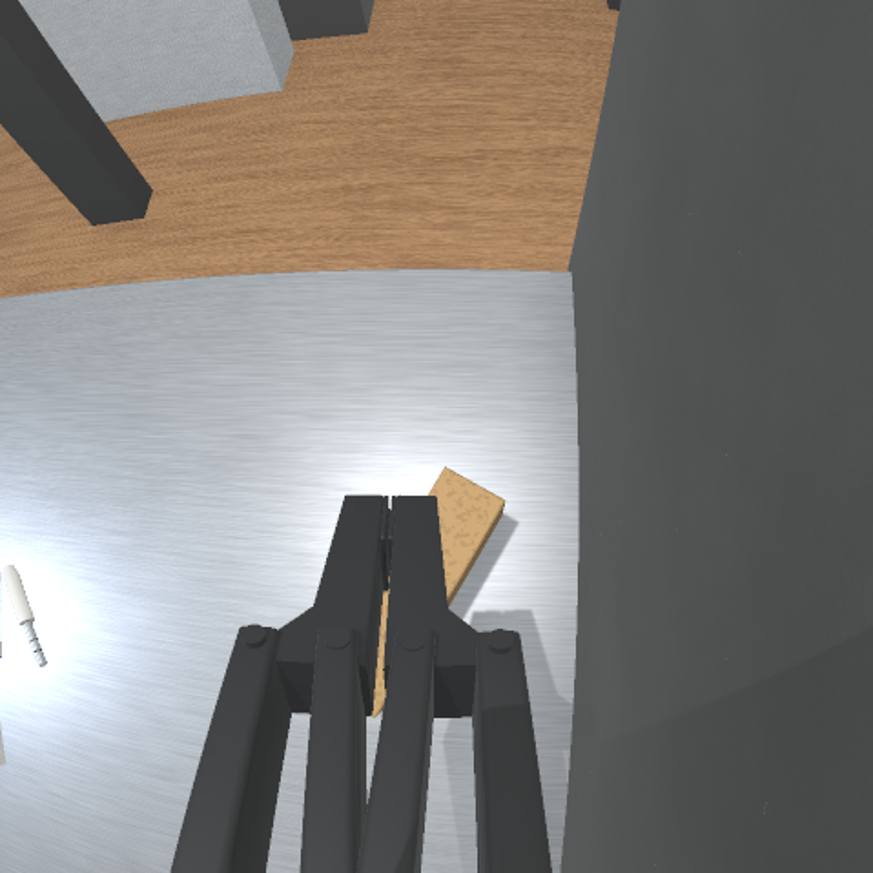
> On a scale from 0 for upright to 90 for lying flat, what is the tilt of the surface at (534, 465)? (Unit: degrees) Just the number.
90
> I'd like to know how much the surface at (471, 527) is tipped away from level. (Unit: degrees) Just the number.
0
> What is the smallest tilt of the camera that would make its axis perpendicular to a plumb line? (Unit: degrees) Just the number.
74
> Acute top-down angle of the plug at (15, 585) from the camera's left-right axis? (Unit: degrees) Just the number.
59
